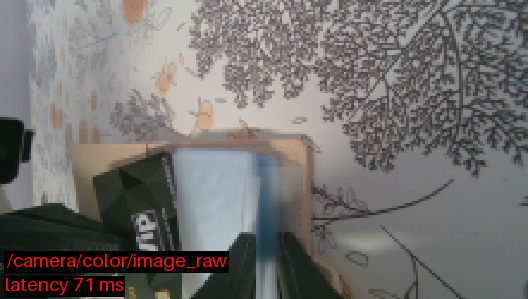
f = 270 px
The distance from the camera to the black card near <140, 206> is 6 inches.
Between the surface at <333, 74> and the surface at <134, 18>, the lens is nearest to the surface at <333, 74>.
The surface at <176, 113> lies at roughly 6 inches from the camera.
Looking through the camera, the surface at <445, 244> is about 3 inches away.
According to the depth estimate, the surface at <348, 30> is 3 inches from the camera.
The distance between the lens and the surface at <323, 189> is 4 inches.
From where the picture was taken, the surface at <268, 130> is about 4 inches away.
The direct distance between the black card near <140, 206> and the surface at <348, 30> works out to 5 inches.
